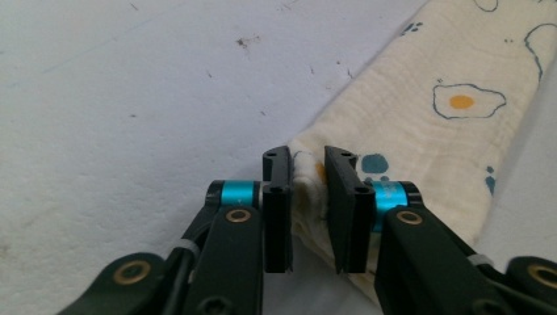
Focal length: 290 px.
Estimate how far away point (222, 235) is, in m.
0.061
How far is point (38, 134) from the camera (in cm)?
10.9
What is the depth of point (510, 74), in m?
0.165
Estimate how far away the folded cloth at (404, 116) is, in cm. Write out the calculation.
Actual size ≈ 8.1 cm
Edge pixels: (343, 90), (504, 159)
Apparent size = √((504 - 343)² + (159 - 90)²) = 175 px
Depth = focal length · actual size / apparent size = 290 · 8.1 / 175 = 13.4 cm
